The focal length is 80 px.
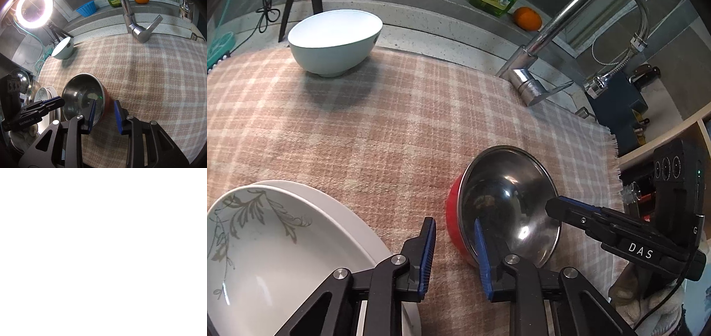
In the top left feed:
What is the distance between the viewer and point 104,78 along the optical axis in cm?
19.8

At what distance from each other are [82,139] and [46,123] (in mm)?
170

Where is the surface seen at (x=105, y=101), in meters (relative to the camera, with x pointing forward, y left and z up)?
(0.120, -0.002, -0.030)

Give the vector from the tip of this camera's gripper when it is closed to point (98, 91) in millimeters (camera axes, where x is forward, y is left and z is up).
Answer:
(41, 12, 15)

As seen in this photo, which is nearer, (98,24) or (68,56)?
(68,56)

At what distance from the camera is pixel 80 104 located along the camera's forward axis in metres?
0.18

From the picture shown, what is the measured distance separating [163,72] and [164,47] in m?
0.08

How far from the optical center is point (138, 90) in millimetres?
156

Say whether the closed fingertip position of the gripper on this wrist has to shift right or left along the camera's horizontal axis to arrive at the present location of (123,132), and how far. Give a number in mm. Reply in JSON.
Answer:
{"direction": "right", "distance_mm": 18}

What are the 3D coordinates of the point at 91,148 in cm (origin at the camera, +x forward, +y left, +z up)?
(14.7, 3.2, -17.1)

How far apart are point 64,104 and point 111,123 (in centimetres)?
11.2

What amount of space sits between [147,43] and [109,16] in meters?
0.25

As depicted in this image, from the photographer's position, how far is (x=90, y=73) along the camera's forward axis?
0.22 meters

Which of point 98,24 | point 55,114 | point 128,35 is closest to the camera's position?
point 55,114

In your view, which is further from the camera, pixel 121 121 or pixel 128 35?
pixel 128 35

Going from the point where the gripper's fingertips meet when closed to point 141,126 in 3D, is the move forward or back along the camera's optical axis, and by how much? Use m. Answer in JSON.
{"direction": "back", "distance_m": 0.069}

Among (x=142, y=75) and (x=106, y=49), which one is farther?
(x=106, y=49)

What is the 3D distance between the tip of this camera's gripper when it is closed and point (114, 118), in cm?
5.4

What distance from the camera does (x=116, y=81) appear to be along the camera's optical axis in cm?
18.2

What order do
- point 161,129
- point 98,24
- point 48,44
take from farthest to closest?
point 48,44 > point 98,24 > point 161,129

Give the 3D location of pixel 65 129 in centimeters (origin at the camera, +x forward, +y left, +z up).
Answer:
(6.1, 3.8, -4.7)

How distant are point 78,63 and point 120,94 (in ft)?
0.59

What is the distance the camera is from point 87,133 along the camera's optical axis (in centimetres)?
6.3

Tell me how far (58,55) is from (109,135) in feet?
0.99

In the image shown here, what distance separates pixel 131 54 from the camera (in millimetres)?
190

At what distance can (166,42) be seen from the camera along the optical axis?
158 mm

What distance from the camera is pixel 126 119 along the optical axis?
7.5 cm
